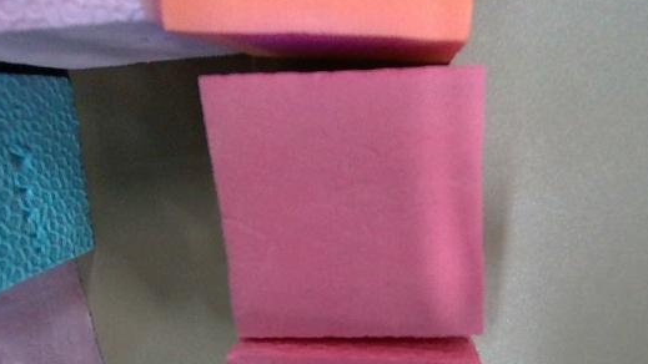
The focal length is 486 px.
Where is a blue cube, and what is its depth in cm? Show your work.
Location: (33, 183)
Edges: (39, 71), (39, 272)
Apparent size = 272 - 71 = 201 px
Actual size ≈ 6.1 cm
Depth = focal length × actual size / apparent size = 486 × 6.1 / 201 = 14.7 cm
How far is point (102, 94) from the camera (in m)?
0.157
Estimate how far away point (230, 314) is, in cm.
17.7
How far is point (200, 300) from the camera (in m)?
0.176
